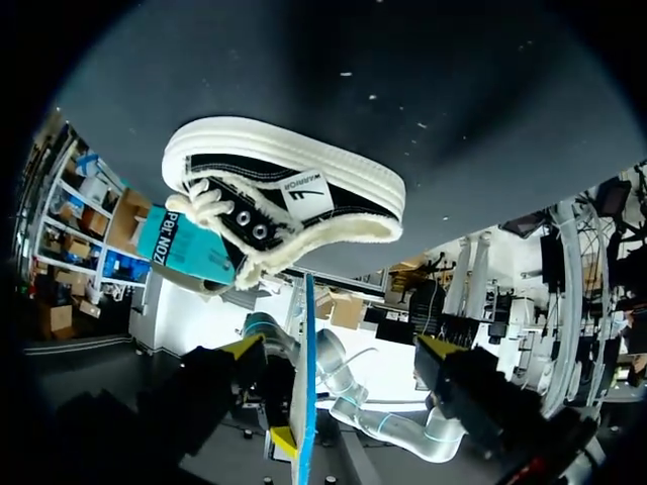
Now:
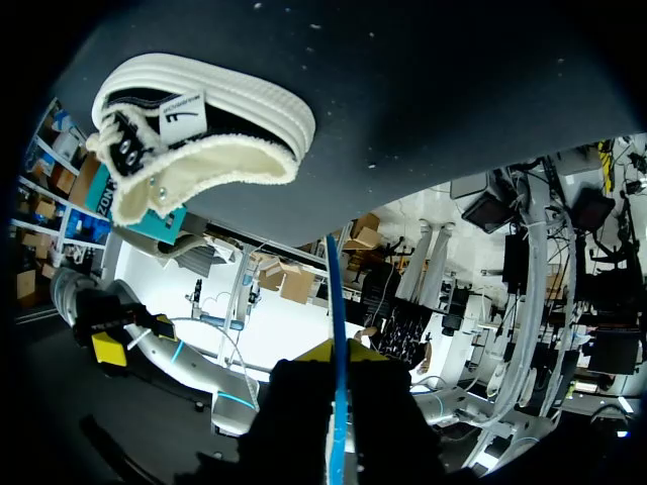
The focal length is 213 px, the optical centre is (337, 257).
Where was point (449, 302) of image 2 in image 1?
[493, 310]
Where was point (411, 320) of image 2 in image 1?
[461, 334]
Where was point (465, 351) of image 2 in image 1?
[513, 357]
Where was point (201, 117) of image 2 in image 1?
[327, 196]
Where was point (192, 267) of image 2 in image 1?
[236, 301]
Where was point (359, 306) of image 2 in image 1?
[407, 326]
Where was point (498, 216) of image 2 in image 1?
[532, 221]
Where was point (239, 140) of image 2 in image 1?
[363, 217]
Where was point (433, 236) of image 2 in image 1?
[472, 248]
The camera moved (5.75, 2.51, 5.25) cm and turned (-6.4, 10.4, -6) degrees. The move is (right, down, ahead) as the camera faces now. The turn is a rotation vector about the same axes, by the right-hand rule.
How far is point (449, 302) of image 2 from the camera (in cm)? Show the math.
In image 1: (493, 310)
Lens distortion: too large to triangulate
Depth: about 326.3 cm
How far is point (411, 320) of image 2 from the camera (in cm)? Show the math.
In image 1: (461, 334)
Lens distortion: too large to triangulate
Depth: about 162.7 cm
